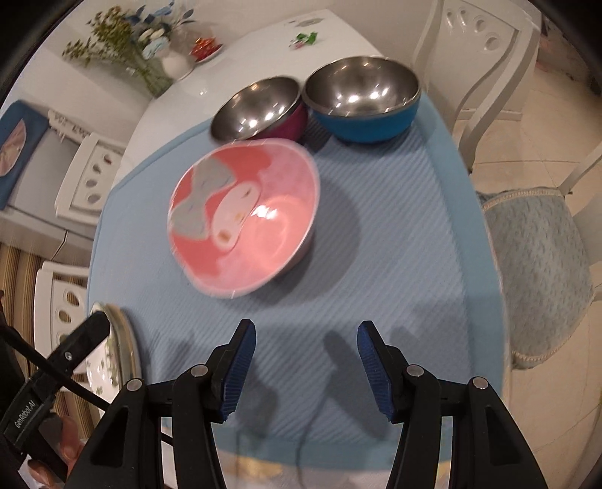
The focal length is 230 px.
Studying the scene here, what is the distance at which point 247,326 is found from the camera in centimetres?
10.5

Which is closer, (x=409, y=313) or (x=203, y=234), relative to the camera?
(x=409, y=313)

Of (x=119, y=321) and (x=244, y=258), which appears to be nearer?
(x=244, y=258)

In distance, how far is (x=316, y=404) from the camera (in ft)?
0.568

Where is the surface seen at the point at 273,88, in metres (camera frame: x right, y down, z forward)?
(-0.037, -0.224, 0.226)

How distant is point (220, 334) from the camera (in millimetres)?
226

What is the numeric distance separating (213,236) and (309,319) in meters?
0.121

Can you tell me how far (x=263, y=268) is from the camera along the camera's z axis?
21.3 cm

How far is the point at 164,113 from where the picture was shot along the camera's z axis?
19.20 inches

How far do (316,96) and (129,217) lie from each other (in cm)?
40.3

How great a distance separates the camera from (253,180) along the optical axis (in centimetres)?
22.7

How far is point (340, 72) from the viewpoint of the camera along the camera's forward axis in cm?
19.4

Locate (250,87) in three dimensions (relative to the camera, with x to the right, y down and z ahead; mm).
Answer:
(-69, -235, 231)

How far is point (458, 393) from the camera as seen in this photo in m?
0.062

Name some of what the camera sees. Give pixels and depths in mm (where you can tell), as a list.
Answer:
- blue mat [376, 263]: 187 mm
- cushioned chair seat [538, 263]
- pink cartoon bowl [245, 214]: 230 mm

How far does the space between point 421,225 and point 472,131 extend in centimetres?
39.1

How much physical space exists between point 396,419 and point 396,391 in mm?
11
